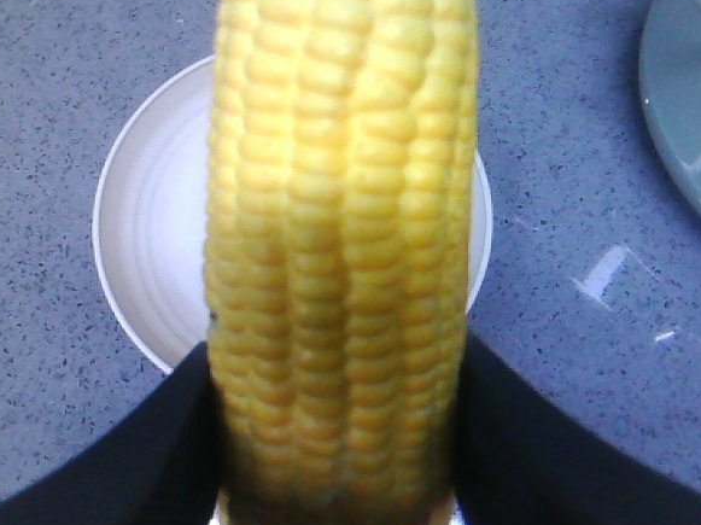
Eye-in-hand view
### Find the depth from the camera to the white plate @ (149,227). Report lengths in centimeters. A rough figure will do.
~29cm

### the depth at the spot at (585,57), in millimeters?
~350mm

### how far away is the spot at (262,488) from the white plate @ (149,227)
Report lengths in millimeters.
~221mm

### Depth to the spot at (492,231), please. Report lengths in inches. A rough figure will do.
~12in

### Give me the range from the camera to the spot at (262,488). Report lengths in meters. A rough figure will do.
~0.10m

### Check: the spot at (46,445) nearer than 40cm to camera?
yes

